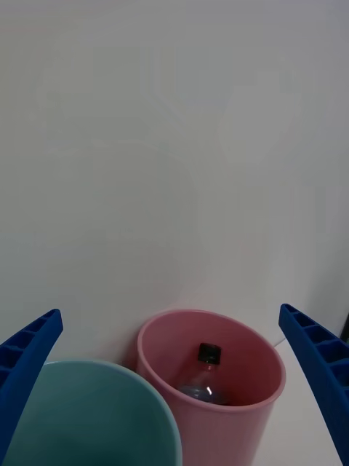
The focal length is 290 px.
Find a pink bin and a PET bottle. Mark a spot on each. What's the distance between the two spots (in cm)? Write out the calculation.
Pink bin: at (239, 422), depth ≈ 25.8 cm
PET bottle: at (206, 373), depth ≈ 40.9 cm
Gap in the image plane ≈ 3.2 cm
Depth gap = 40.9 - 25.8 = 15.1 cm
Total distance = sqrt(gap in the image plane^2 + depth gap^2) = sqrt(3.2^2 + 15.1^2) = 15.4 cm
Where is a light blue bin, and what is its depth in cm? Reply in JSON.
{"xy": [94, 414], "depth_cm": 26.6}
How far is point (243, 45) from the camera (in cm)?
33.4
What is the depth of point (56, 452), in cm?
26.2
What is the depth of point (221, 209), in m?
0.396
